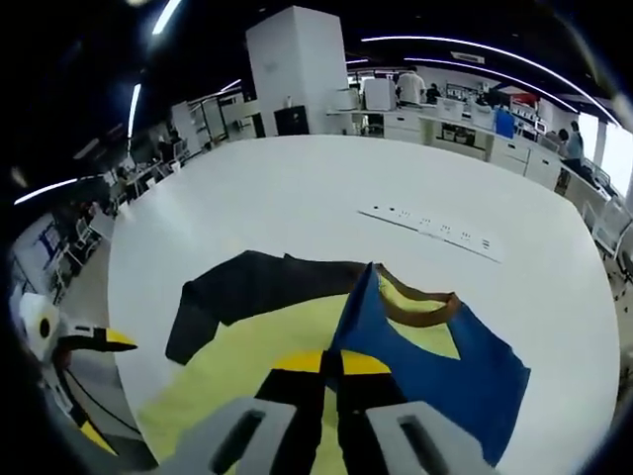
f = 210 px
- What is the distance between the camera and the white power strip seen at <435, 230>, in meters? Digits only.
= 0.345
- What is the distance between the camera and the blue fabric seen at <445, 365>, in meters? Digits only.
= 0.175
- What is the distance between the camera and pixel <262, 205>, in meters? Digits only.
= 0.487
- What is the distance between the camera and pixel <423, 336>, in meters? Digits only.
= 0.208
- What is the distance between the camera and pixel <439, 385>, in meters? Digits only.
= 0.154
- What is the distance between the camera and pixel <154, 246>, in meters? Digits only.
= 0.438
